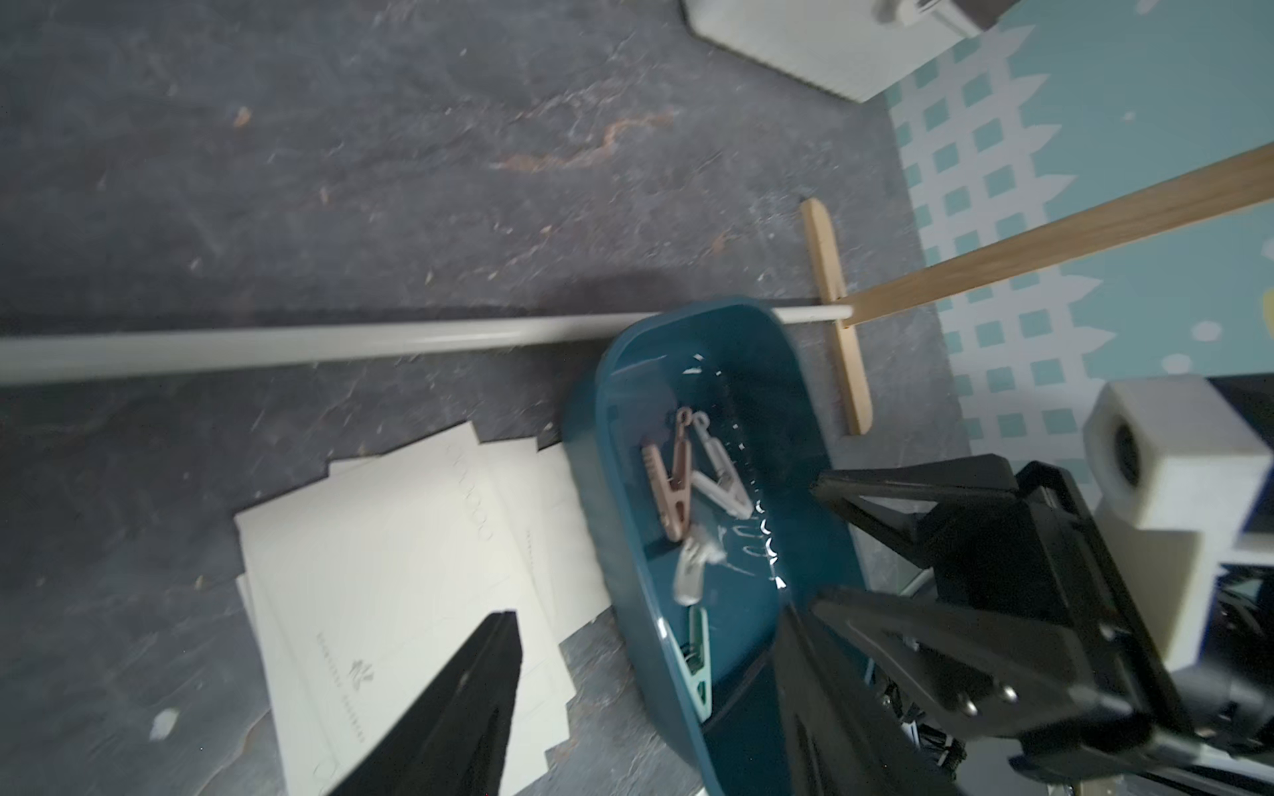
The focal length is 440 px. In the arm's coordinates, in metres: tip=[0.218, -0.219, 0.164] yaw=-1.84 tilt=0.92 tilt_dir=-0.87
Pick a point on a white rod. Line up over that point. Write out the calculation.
White rod: pixel (471, 335)
Going straight down, the gripper lands at: (456, 567)
Offset right in the image ≈ -0.009 m, after correcting for the viewing angle (in raw pixels, the point is right of the landing spot)
Offset up in the image ≈ 0.099 m
Image right, in the arm's axes = (cos(yaw), sin(yaw)) = (cos(-1.84), sin(-1.84)) = (-0.266, -0.964)
Image up, in the arm's axes = (-sin(yaw), cos(yaw)) = (0.964, -0.266)
Move = offset right × image right + offset up × image up = -0.009 × (-0.266, -0.964) + 0.099 × (0.964, -0.266) = (0.098, -0.018) m
Target = tip + move = (0.218, -0.219) + (0.098, -0.018) = (0.316, -0.237) m
Distance to move = √(0.098² + (-0.018)²) = 0.100 m
Lined up already (within 0.02 m)? 0.100 ≥ 0.02, so no
